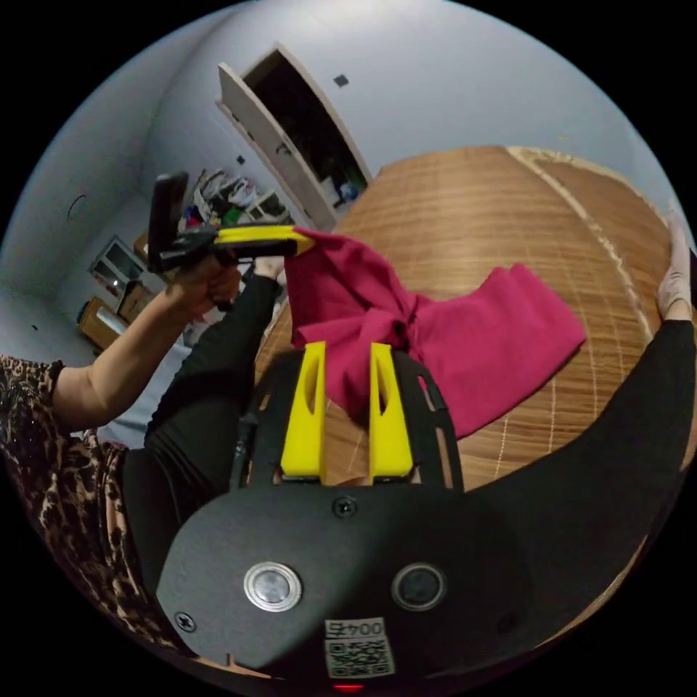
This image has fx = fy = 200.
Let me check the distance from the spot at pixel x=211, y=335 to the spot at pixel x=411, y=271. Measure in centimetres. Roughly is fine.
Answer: 49 cm
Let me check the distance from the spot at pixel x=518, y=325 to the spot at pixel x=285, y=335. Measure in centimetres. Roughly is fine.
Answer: 46 cm
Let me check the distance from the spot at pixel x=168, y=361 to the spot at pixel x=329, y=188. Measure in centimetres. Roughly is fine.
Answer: 347 cm
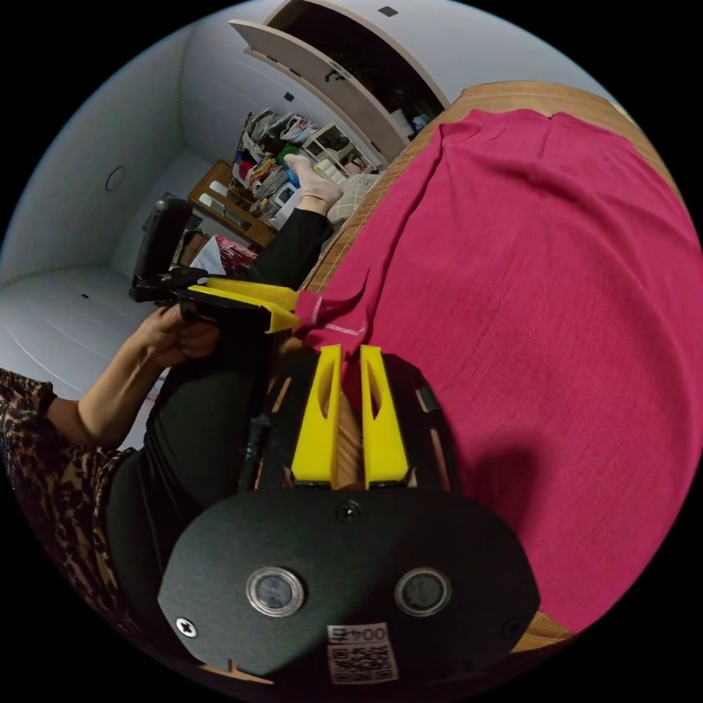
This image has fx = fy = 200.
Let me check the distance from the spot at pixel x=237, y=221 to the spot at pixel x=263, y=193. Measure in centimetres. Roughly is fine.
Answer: 226 cm
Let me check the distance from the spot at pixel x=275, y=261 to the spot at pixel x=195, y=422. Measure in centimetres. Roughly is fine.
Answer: 40 cm
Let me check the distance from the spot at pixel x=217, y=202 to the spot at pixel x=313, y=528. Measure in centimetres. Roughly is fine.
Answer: 505 cm
